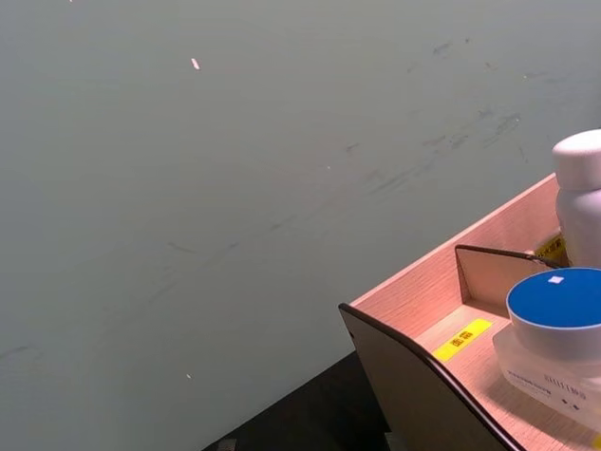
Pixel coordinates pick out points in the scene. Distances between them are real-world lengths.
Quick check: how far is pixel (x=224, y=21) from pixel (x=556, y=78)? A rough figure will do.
approx. 42cm
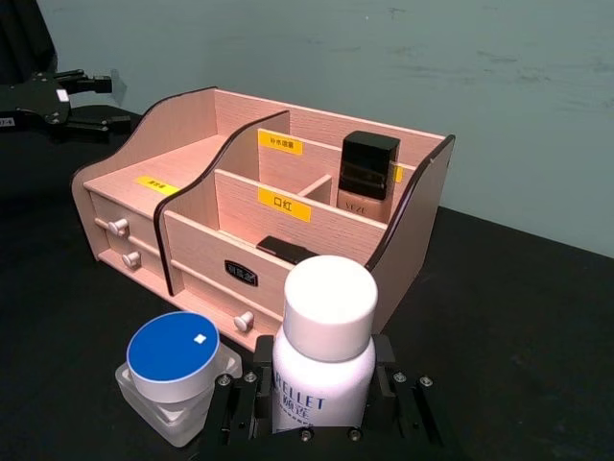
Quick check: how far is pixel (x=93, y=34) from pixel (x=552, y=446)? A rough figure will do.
approx. 97cm
